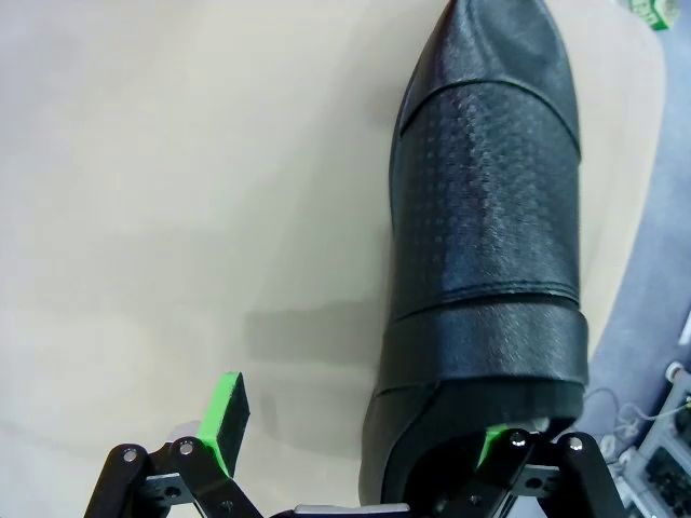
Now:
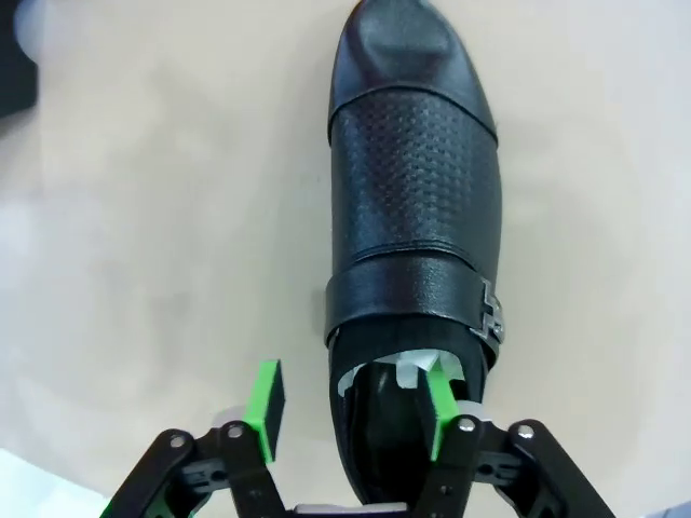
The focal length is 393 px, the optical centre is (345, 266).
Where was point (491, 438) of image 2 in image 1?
on the gripper
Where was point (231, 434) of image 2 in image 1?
on the gripper
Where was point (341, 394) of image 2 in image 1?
moved
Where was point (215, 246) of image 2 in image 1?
out of view
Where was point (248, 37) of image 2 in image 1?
out of view
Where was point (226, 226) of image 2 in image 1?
out of view
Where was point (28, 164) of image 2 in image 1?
out of view
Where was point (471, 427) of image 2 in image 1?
on the gripper
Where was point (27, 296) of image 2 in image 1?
out of view
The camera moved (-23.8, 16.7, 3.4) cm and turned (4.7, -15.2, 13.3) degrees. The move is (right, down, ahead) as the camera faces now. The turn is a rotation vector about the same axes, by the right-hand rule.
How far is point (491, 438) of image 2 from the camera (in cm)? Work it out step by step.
Match in image 1: it moves with the camera, so can't triangulate
Depth by eye ≈ 9.8 cm
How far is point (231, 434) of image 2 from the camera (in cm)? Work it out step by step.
Match in image 1: it moves with the camera, so can't triangulate
Depth by eye ≈ 9.8 cm
